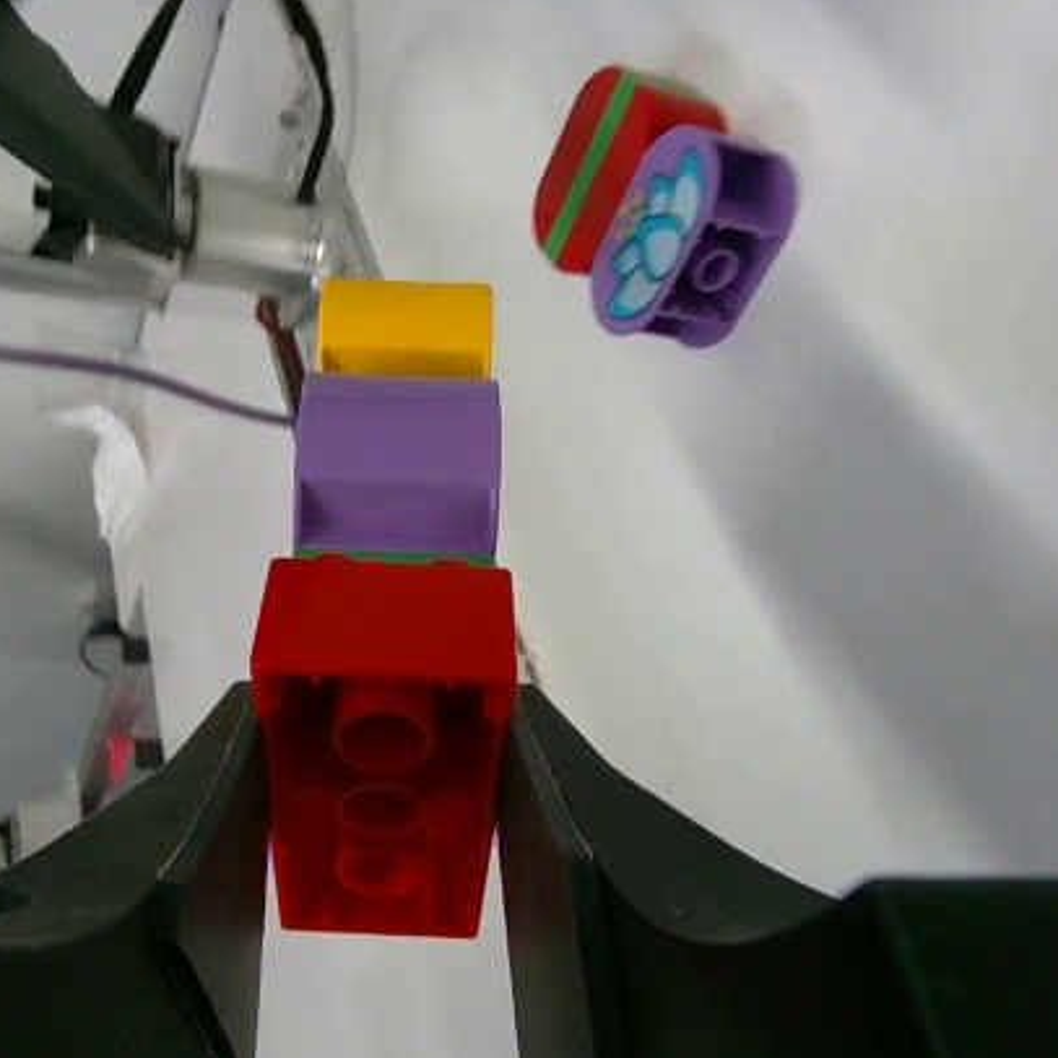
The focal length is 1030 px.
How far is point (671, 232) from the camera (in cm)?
29.2
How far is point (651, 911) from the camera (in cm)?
6.8
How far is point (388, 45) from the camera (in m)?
0.542
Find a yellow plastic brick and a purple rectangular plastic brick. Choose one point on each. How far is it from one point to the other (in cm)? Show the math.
Yellow plastic brick: pixel (380, 328), depth ~ 18.4 cm
Purple rectangular plastic brick: pixel (399, 453), depth ~ 15.6 cm
Gap in the image plane ~ 2.6 cm
Depth gap = 18.4 - 15.6 = 2.8 cm
Distance = sqrt(gap in the image plane**2 + depth gap**2) = sqrt(2.6**2 + 2.8**2) = 3.8 cm
